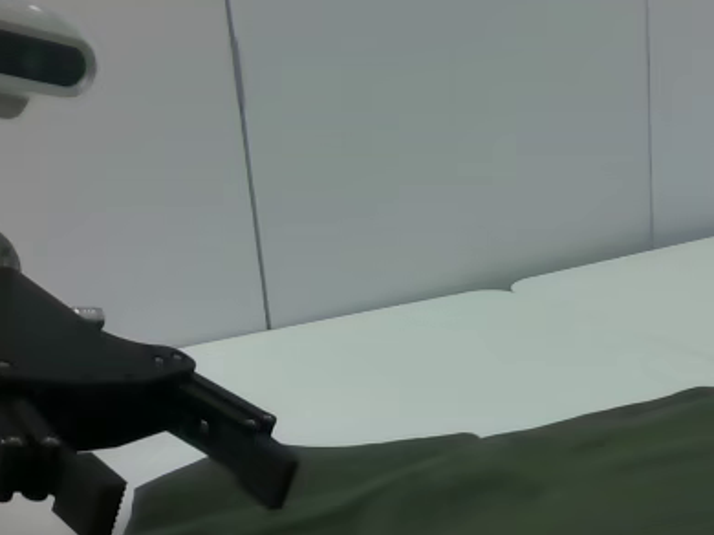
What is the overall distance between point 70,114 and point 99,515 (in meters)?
0.522

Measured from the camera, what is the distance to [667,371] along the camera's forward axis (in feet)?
2.297

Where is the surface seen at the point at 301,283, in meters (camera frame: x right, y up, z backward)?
(-0.045, -0.013, -0.903)

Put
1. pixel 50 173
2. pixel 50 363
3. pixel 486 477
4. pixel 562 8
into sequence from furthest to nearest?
pixel 562 8 → pixel 50 173 → pixel 486 477 → pixel 50 363

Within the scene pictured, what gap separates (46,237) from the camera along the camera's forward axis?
0.814 metres

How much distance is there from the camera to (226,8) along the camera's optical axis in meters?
0.835

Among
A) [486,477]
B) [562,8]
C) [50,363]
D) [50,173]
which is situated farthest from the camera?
[562,8]

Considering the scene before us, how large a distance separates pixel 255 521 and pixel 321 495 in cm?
4.4

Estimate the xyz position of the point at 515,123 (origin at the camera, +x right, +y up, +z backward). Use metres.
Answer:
(0.137, 0.125, -0.960)

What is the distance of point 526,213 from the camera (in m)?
0.982

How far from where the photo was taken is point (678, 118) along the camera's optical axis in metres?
1.031

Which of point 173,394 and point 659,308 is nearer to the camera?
point 173,394

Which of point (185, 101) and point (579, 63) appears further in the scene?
point (579, 63)

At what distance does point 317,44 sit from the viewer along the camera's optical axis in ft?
2.856

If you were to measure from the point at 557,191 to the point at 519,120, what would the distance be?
0.078 metres

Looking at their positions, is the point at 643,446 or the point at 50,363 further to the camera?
the point at 643,446

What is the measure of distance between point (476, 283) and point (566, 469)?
1.400 ft

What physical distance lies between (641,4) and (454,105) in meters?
0.206

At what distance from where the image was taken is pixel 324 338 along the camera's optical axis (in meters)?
0.855

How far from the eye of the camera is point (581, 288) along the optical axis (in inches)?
36.43

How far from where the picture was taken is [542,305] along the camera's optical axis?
2.907 feet

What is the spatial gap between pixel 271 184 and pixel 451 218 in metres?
0.167

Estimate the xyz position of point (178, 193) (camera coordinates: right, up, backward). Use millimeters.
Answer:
(-134, 56, -847)
